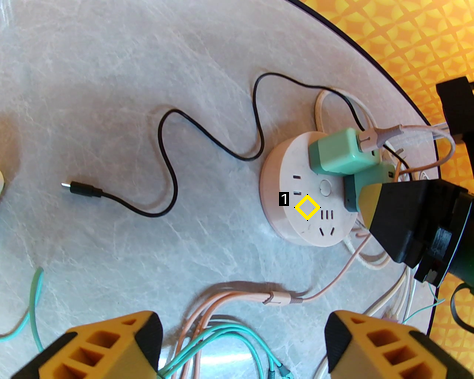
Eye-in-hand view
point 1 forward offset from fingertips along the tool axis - 102mm.
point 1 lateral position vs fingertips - Right by 65mm.
